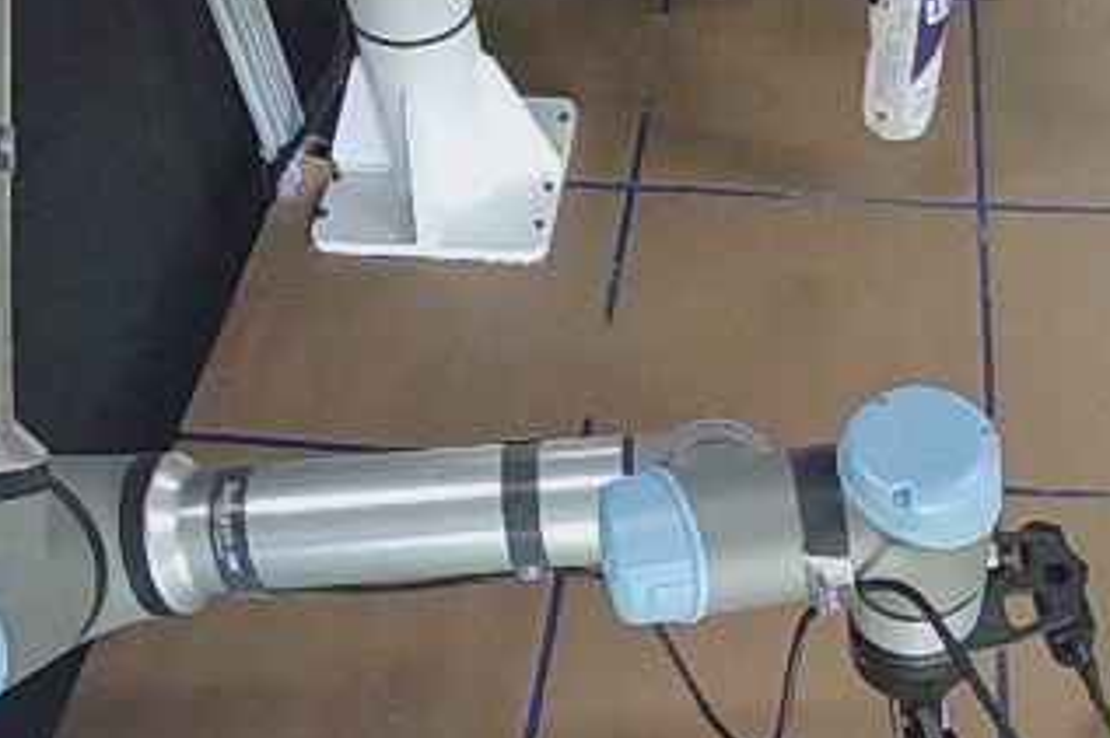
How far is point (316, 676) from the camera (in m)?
1.121
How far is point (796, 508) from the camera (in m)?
0.605
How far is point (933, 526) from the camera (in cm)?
59.2
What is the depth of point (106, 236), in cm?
127.4
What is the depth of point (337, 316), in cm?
136.3
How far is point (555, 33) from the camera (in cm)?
164.1
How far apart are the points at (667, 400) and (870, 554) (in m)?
0.718
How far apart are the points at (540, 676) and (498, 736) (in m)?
0.063
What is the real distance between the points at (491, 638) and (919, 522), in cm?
64.1
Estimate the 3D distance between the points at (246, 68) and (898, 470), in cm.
105.7
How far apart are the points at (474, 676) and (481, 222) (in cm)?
56.0
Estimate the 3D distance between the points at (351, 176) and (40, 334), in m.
0.412
